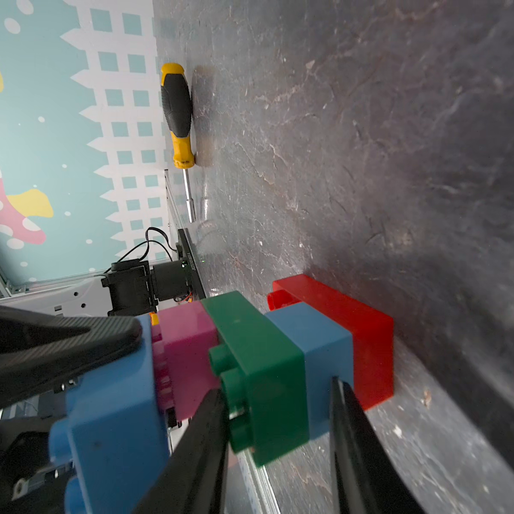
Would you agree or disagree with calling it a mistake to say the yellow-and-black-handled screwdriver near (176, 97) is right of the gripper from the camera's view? agree
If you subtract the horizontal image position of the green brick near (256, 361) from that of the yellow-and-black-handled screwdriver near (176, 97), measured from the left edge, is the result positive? no
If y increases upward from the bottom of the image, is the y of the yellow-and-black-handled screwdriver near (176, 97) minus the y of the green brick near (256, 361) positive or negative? positive
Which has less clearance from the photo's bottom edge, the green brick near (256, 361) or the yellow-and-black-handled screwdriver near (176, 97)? the green brick
